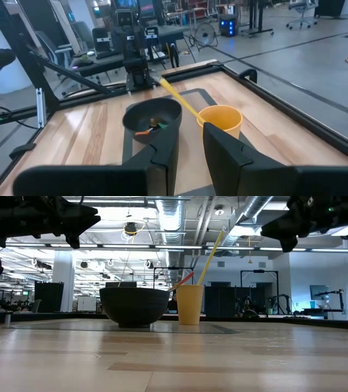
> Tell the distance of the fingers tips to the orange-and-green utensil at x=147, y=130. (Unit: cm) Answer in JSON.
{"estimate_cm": 26.8}
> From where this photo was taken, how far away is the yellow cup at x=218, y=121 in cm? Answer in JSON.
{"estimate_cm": 36.5}
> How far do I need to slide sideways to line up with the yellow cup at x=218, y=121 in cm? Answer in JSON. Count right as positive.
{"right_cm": 7.9}
